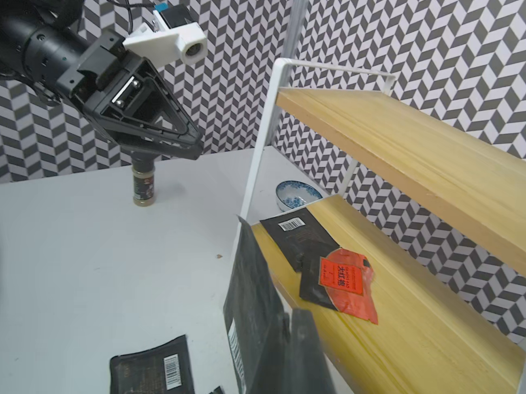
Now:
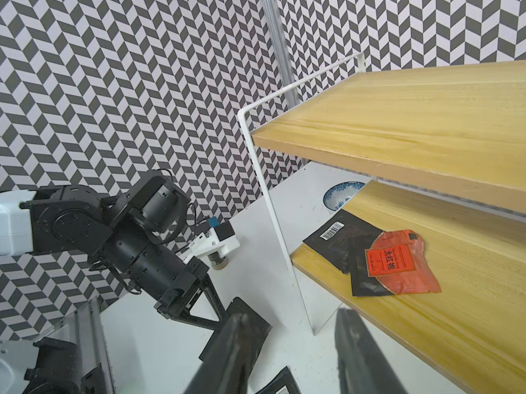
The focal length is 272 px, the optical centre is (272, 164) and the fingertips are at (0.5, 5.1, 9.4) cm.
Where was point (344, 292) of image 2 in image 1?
[291, 289]
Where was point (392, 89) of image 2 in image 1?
[419, 125]
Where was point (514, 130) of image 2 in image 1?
out of view
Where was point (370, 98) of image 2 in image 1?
[400, 123]
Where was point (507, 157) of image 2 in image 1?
out of view
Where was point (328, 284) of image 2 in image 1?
[276, 275]
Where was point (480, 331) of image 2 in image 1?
[402, 372]
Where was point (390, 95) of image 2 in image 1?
[420, 130]
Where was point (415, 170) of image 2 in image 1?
[471, 218]
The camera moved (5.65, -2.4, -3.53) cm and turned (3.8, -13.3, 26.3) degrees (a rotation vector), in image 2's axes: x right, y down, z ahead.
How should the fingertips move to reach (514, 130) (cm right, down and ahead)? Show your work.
Match in image 1: out of view, so can't triangulate
Estimated depth ≈ 15.1 cm
Right of the camera = (x − centre x) × depth / focal length = (514 − 272) × 15.1 / 272 = 13.4 cm
Down from the camera = (y − centre y) × depth / focal length = (130 − 164) × 15.1 / 272 = -1.9 cm
From the fingertips = (right, down, depth) − fingertips = (13.4, -1.9, 15.1) − (0.5, 5.1, 9.4) = (12.9, -7.0, 5.7) cm
Between the fingers? no
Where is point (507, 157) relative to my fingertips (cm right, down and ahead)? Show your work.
Match in image 1: out of view, so can't triangulate
Estimated depth ≈ 13.5 cm
Right of the camera = (x − centre x) × depth / focal length = (507 − 272) × 13.5 / 272 = 11.7 cm
Down from the camera = (y − centre y) × depth / focal length = (157 − 164) × 13.5 / 272 = -0.3 cm
From the fingertips = (right, down, depth) − fingertips = (11.7, -0.3, 13.5) − (0.5, 5.1, 9.4) = (11.2, -5.4, 4.1) cm
Between the fingers? no
